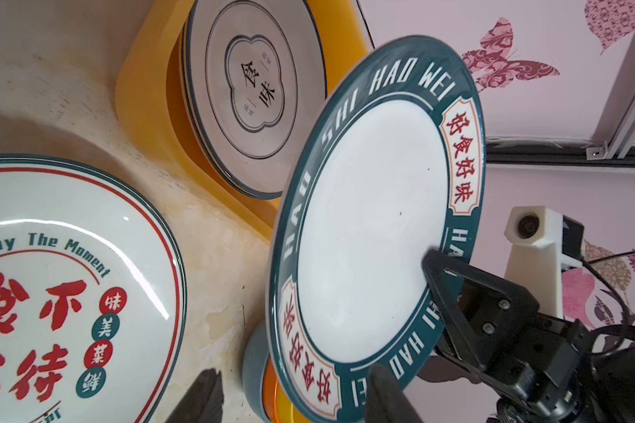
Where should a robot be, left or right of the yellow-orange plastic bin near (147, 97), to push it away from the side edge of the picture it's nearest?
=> left
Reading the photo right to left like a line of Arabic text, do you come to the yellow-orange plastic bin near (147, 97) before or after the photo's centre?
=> after
